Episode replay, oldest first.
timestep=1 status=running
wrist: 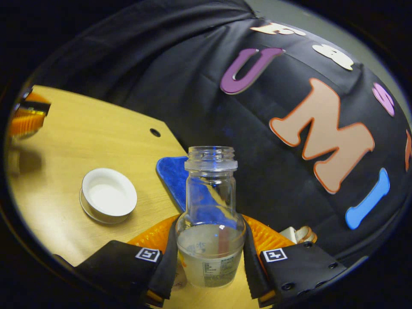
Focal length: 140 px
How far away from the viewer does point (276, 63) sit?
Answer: About 15.0 inches
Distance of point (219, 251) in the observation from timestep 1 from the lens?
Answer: About 3.1 inches
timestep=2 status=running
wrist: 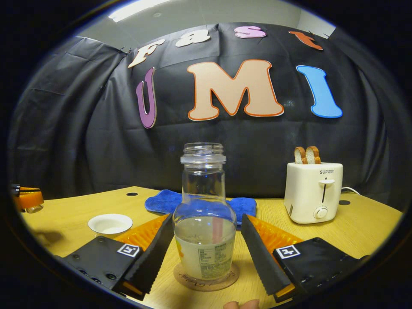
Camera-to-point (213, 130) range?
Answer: About 19.5 inches
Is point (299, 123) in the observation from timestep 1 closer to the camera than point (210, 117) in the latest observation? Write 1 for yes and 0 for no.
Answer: 1
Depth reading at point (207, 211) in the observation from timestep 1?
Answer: About 3.7 inches
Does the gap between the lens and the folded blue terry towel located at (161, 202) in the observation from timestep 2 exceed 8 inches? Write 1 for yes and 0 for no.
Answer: 1
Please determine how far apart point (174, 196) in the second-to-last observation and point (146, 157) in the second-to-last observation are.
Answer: About 7.1 inches
